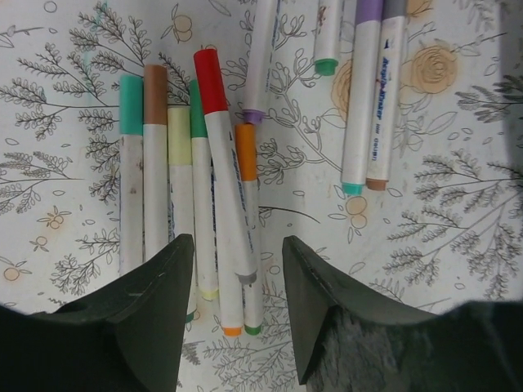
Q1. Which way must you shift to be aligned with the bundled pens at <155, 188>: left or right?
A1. Left

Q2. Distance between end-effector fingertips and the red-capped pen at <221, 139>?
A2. 5.9 cm

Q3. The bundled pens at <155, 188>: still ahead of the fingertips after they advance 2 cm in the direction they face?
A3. Yes

